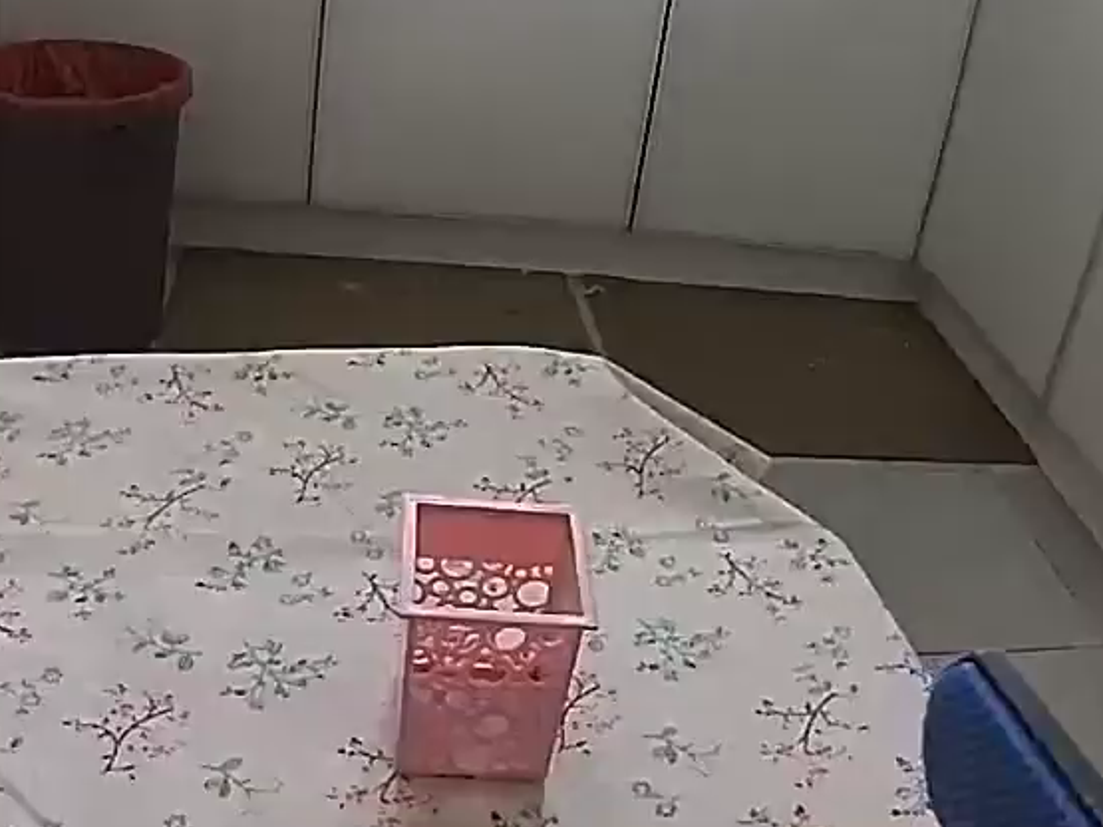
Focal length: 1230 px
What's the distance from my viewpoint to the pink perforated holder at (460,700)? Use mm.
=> 488 mm
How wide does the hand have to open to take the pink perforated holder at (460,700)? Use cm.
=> 6.9 cm
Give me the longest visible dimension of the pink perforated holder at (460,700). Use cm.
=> 12.1 cm
